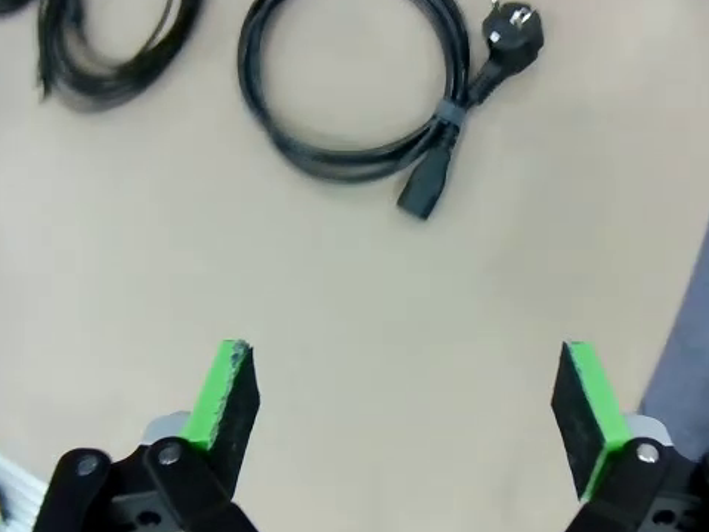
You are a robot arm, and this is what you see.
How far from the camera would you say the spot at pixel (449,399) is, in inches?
14.4 in or so.
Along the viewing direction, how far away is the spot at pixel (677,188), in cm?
Looks like 31.8 cm.
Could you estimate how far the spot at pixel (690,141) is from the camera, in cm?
31.1 cm, roughly.
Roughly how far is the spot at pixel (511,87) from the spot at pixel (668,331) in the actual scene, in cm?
Around 20.6 cm, point to point.
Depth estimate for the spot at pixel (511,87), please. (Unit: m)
I'd say 0.324 m.
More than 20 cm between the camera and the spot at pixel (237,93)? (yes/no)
yes
